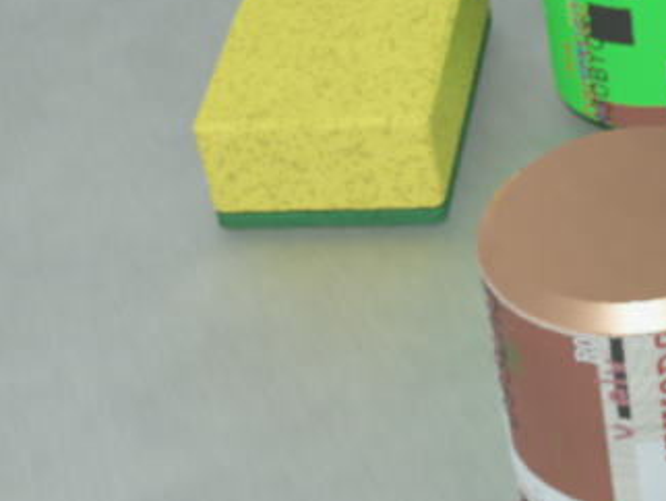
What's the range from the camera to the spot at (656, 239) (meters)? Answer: 0.420
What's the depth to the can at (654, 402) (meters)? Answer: 0.417
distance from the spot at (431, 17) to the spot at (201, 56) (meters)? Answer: 0.112
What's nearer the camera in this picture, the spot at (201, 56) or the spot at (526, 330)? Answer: spot at (526, 330)
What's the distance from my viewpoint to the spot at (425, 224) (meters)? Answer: 0.633
